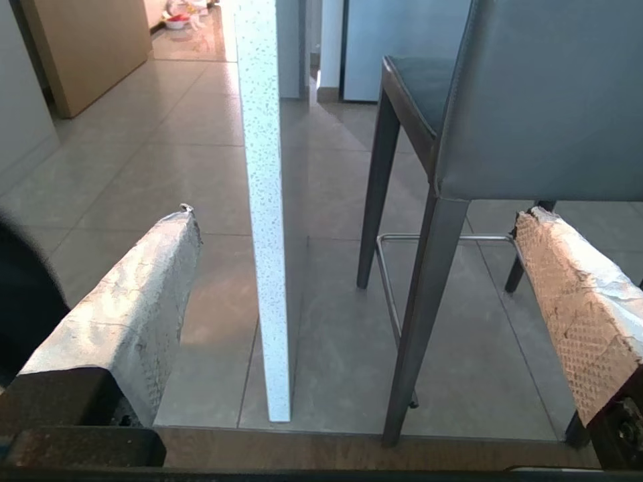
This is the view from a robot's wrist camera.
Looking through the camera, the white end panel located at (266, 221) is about 0.53 meters away.
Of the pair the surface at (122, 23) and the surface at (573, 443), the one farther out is the surface at (122, 23).
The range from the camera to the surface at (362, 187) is 1.52 meters.
